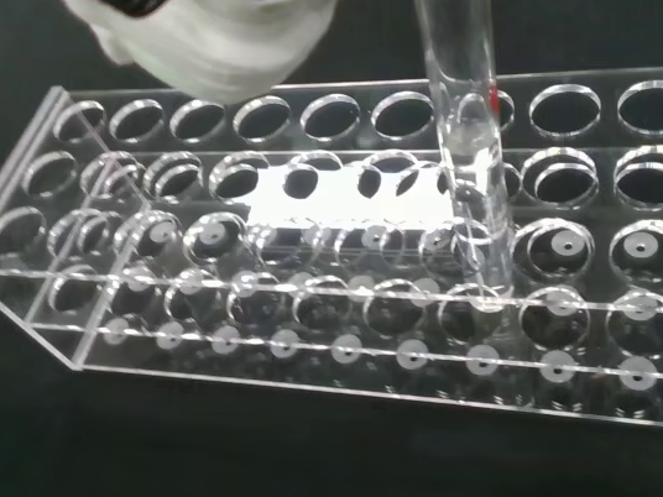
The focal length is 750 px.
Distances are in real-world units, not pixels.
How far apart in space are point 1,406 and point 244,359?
0.317ft

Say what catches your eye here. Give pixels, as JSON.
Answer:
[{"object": "clear test tube", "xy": [459, 120]}, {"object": "clear plastic rack", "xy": [324, 275]}]

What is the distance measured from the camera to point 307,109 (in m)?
0.24

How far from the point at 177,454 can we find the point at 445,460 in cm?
9.2

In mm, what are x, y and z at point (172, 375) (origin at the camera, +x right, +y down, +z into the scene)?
(-58, 47, 280)

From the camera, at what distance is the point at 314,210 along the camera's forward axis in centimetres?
23.8

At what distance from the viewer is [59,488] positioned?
0.871ft

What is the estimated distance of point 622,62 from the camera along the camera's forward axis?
31.1 centimetres

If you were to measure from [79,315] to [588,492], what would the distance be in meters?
0.18

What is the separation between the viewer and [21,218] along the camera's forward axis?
0.821ft

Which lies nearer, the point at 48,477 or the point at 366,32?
the point at 48,477

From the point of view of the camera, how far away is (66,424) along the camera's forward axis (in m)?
0.28

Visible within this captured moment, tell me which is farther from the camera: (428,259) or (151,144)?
(151,144)

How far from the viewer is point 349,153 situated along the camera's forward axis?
235mm

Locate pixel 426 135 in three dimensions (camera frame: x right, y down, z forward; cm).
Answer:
(2.8, -3.4, 22.6)

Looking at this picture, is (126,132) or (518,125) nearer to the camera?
(518,125)

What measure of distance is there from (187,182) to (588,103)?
12.8cm

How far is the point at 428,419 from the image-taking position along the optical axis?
244mm
